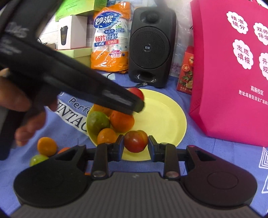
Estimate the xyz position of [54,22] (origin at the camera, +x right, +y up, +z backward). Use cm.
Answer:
(-49.1, 51.3, -50.1)

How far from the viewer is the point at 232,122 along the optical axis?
18.2cm

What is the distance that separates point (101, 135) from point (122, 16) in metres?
0.398

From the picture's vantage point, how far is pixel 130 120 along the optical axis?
0.201 metres

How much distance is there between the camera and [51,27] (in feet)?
1.719

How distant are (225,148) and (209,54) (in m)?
0.178

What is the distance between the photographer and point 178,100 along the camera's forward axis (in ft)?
0.978

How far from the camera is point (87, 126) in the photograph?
19.9cm

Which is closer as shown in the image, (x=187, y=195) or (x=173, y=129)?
(x=187, y=195)

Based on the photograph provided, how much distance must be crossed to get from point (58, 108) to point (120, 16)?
35.5 cm

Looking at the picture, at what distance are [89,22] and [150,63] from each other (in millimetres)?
386

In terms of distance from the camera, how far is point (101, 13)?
1.113 feet

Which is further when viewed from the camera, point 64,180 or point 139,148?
point 139,148

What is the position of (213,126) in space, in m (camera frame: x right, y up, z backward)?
(0.138, -0.033, -0.188)

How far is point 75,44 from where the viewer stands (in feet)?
1.389

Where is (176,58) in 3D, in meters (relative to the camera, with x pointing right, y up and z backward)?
(0.147, 0.176, -0.406)

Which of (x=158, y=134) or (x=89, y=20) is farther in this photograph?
(x=89, y=20)

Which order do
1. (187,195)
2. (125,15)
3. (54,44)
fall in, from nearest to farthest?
1. (187,195)
2. (125,15)
3. (54,44)

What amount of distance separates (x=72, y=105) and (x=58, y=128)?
0.072m

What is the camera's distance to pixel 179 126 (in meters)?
0.217

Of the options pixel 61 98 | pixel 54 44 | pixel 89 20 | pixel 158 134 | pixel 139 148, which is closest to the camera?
pixel 139 148

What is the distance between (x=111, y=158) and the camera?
9.3cm

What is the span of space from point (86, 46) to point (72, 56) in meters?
0.176
